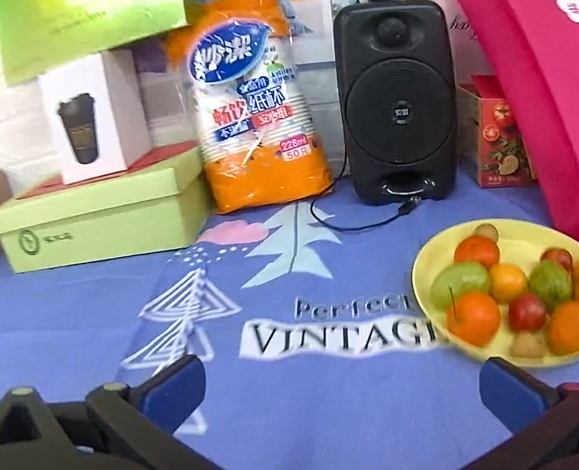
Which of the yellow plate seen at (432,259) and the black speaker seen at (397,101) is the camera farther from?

The farther one is the black speaker.

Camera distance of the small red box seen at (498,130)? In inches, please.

It's about 17.5in away.

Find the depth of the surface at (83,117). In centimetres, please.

Roughly 45.8cm from the viewpoint.

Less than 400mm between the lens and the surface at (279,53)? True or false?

false

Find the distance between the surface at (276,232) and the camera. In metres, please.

Close to 0.473m.

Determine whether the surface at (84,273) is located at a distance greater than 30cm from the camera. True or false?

true

